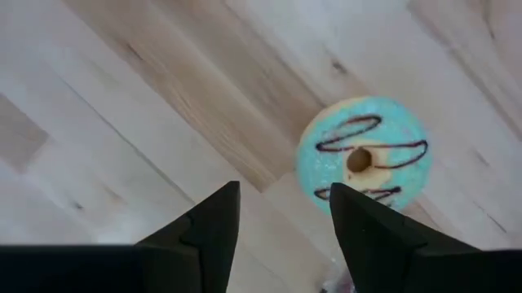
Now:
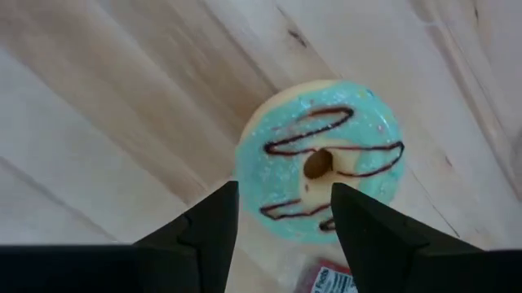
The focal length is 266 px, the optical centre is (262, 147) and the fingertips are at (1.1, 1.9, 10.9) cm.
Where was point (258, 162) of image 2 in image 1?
[311, 156]
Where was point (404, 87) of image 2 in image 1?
[431, 98]
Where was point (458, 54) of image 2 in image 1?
[479, 68]
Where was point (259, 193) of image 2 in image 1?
[313, 179]
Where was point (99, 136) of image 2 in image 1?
[200, 140]
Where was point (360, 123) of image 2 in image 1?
[387, 127]
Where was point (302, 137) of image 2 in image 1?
[343, 138]
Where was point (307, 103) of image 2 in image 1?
[346, 114]
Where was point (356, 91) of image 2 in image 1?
[383, 104]
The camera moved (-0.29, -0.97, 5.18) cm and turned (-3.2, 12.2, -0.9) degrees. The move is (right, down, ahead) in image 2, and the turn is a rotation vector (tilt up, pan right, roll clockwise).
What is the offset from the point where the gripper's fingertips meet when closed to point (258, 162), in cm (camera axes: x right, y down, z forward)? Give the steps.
Match in image 1: (311, 156)
Lens distortion: small
With the camera's turn undone = (311, 156) rotated by (3.2, -12.2, 0.9) degrees = (254, 141)
Parallax in y = 141 - 162 = -21 px
Pixels from centre = 141 - 147 = -6 px
Depth = (focal length · move down - pixels from centre · move ahead) / parallax = (266 · (-0.97) - (-6) · 5.18) / (-21) = (-258.02 - (-31.08)) / (-21) = -226.94 / (-21) = 10.8 cm
Right of the camera = (x - centre x) · depth / focal length = (258 - 262) · 10.8 / 266 = -0.2 cm
Down from the camera = (y - centre y) · depth / focal length = (162 - 147) · 10.8 / 266 = 0.6 cm
Offset = (right, down, depth) - fingertips = (-0.2, 0.6, 10.8) - (1.1, 1.9, 10.9) = (-1.3, -1.3, -0.1) cm
If I closed now, would that point be between the fingertips? maybe
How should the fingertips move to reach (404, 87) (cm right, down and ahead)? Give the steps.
Match in image 1: (431, 98)
Lens distortion: small
With the camera's turn undone = (431, 98) rotated by (3.2, -12.2, 0.9) degrees = (362, 90)
Parallax in x = 362 - 404 = -42 px
Pixels from centre = 362 - 262 = 100 px
Depth = (focal length · move right - pixels from centre · move ahead) / parallax = (266 · (-0.29) - 100 · 5.18) / (-42) = (-77.14 - 518) / (-42) = -595.14 / (-42) = 14.2 cm
Right of the camera = (x - centre x) · depth / focal length = (404 - 262) · 14.2 / 266 = 7.6 cm
Down from the camera = (y - centre y) · depth / focal length = (87 - 147) · 14.2 / 266 = -3.2 cm
Offset = (right, down, depth) - fingertips = (7.6, -3.2, 14.2) - (1.1, 1.9, 10.9) = (6.5, -5.1, 3.3) cm
If I closed now, would that point be between the fingertips? no
